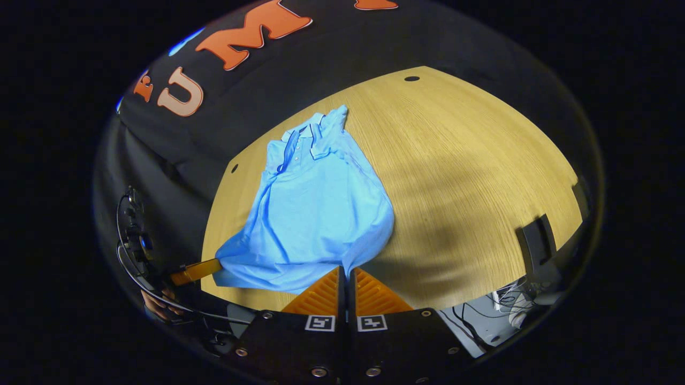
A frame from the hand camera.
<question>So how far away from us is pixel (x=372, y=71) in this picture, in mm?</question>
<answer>About 458 mm</answer>
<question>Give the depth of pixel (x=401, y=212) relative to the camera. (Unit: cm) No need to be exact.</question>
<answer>About 22 cm</answer>
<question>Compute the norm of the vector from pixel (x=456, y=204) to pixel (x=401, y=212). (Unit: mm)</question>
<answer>About 76 mm</answer>
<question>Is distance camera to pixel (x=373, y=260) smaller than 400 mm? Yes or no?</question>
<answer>Yes</answer>
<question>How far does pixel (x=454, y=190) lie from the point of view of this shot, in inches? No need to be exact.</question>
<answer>About 8 in</answer>
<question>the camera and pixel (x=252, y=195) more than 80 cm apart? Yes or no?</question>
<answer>No</answer>
